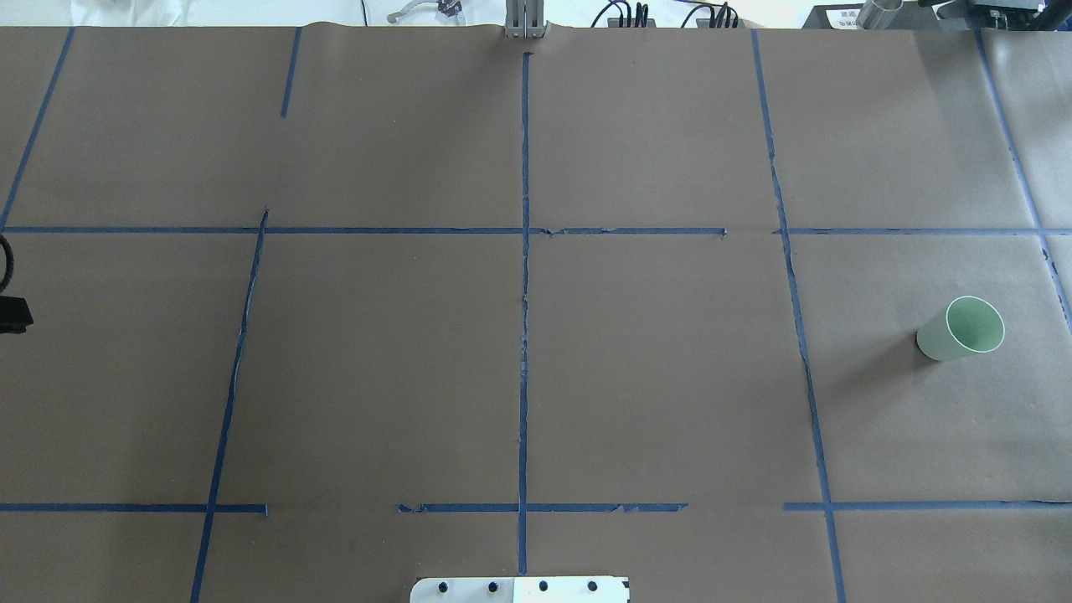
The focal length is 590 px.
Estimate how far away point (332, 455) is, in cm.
77.8
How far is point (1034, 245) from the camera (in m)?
0.895
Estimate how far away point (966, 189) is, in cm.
93.2
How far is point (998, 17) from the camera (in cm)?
115.5
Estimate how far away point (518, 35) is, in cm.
101.8
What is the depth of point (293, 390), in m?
0.807
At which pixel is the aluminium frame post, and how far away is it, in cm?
(524, 18), 99.1 cm
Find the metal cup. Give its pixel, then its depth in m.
(871, 15), 1.076 m
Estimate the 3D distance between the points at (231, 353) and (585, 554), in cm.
55.7
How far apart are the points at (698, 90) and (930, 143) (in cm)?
38.8
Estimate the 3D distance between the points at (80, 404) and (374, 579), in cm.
47.2
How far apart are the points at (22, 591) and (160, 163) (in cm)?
61.4
